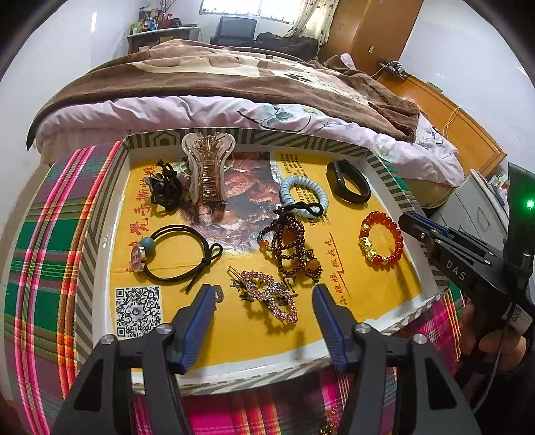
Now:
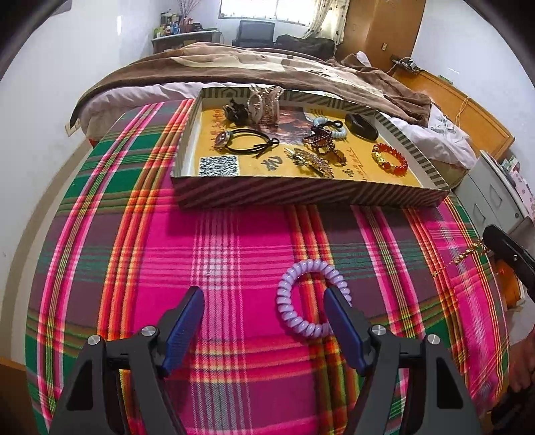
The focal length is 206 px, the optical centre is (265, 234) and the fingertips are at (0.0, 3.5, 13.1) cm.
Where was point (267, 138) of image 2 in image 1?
[205, 245]
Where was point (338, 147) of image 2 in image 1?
[312, 245]
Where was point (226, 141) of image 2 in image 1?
[143, 262]
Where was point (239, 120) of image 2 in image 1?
[169, 202]
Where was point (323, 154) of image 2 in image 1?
[288, 267]
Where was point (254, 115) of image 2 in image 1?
[191, 190]
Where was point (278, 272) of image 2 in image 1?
out of view
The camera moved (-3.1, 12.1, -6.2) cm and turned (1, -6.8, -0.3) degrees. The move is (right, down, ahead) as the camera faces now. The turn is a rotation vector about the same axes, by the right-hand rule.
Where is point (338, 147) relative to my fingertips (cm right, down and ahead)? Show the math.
Same point in image 1: (312, 245)
Lens distortion: too large to triangulate
Estimated depth ≈ 23.8 cm
Right of the camera ≈ 9.5 cm
Down from the camera ≈ -11.2 cm
Offset = (right, down, depth) - fingertips = (9.5, -11.2, 23.8) - (0.0, 3.5, 13.1) = (9.5, -14.7, 10.7) cm
Between the fingers? no
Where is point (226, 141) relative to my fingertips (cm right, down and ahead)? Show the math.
Same point in image 1: (143, 262)
Lens distortion: too large to triangulate
Estimated depth ≈ 19.7 cm
Right of the camera ≈ -4.0 cm
Down from the camera ≈ -9.7 cm
Offset = (right, down, depth) - fingertips = (-4.0, -9.7, 19.7) - (0.0, 3.5, 13.1) = (-4.0, -13.2, 6.6) cm
Between the fingers? no
